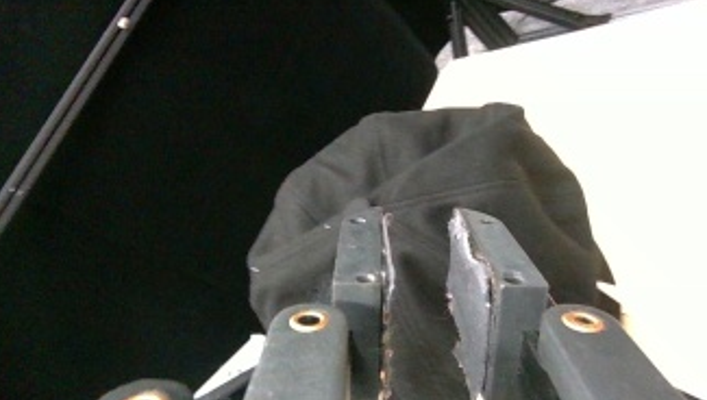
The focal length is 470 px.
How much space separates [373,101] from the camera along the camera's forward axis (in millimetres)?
1457

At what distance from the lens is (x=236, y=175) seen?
1268 mm

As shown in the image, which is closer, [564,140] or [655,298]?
[655,298]

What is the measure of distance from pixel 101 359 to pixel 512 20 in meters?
1.706

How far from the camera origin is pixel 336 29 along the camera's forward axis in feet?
4.458

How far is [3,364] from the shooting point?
1073mm

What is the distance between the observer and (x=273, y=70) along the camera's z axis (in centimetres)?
128.1

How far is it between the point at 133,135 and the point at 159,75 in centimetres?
15.5

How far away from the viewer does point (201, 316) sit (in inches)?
50.22

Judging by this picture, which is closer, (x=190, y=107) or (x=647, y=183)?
(x=647, y=183)

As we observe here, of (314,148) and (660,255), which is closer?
(660,255)

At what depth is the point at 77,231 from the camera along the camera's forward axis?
3.608 ft

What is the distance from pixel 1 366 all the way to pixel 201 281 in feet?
1.493

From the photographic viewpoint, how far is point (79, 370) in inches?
45.33

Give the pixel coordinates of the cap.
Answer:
(438, 164)

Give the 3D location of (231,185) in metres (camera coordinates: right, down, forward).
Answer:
(-0.319, -0.036, 1.267)

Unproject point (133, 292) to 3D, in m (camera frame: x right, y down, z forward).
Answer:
(-0.541, 0.229, 1.183)

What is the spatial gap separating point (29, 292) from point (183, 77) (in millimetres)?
599
